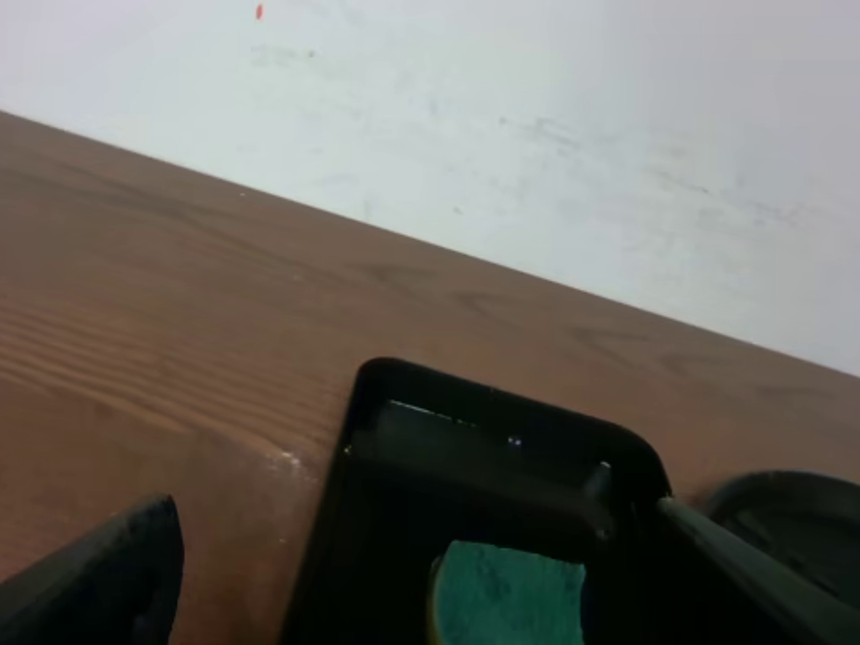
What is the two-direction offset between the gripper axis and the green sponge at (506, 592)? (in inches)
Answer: Right by 1.6 in, then down by 5.5 in
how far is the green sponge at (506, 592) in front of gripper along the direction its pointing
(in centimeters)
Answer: 10.2 cm
